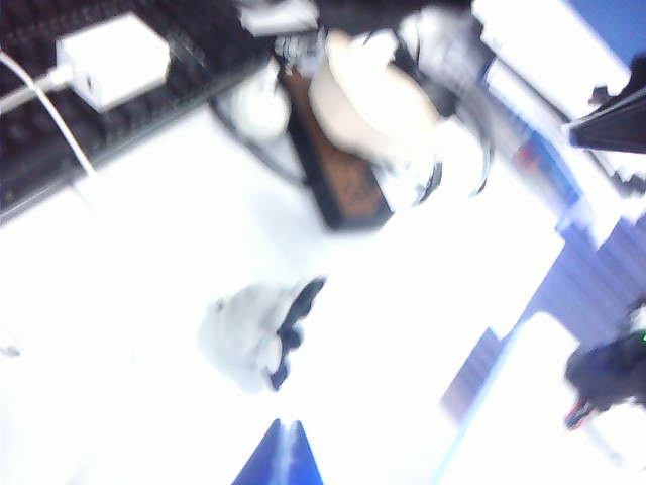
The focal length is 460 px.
The keyboard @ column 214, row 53, relative to the gripper: left side or right side?
Left.
how far ahead along the gripper direction is the keyboard
Roughly 41cm.
